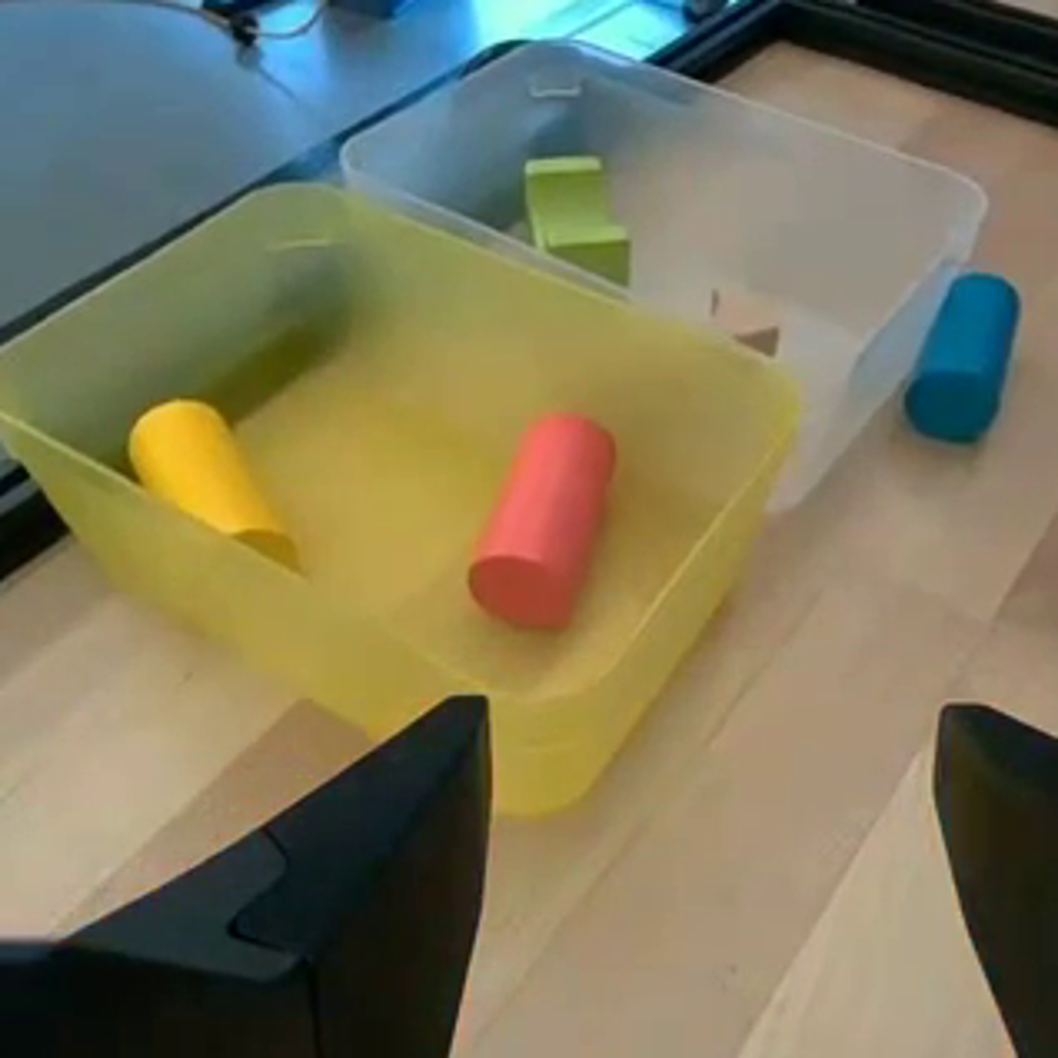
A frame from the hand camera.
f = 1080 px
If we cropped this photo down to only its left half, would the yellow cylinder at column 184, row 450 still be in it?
yes

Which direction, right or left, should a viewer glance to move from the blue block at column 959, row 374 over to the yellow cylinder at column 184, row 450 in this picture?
left

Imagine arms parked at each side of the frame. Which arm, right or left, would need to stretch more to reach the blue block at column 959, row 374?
left

